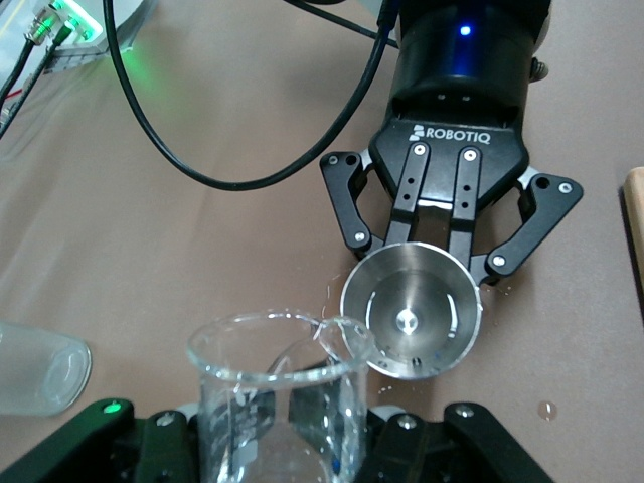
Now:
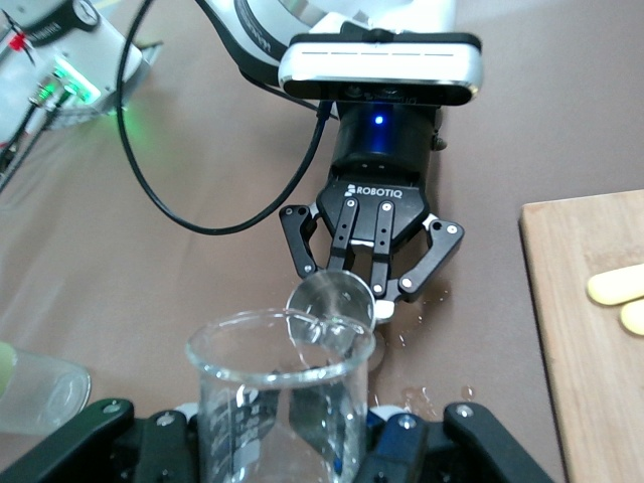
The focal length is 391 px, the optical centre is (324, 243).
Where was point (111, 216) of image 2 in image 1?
[115, 171]
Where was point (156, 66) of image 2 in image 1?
[165, 0]
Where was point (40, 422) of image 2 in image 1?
[38, 399]
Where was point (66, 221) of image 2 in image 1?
[68, 175]
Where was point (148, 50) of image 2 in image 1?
out of view
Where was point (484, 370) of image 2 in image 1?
[570, 382]
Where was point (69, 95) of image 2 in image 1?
[69, 31]
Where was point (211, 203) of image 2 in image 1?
[227, 158]
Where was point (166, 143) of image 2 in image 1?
[176, 87]
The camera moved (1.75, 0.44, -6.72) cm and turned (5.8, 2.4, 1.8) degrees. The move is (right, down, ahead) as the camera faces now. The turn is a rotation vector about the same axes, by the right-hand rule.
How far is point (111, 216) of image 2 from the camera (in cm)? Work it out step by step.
In image 1: (115, 171)
Lens distortion: small
With the camera's turn undone = (115, 171) rotated by (-5.8, -2.4, -1.8) degrees = (95, 217)
Shift in x = 95 - 111 = -16 px
Pixels from centre = 95 - 324 = -229 px
Depth = (focal length * move right - pixels from centre * move ahead) / shift = (391 * 1.75 - (-229) * (-6.72)) / (-16) = (684.25 - 1538.88) / (-16) = -854.63 / (-16) = 53.4 cm
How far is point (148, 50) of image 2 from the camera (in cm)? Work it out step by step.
In image 1: out of view, so can't triangulate
Depth by eye ~ 78.0 cm
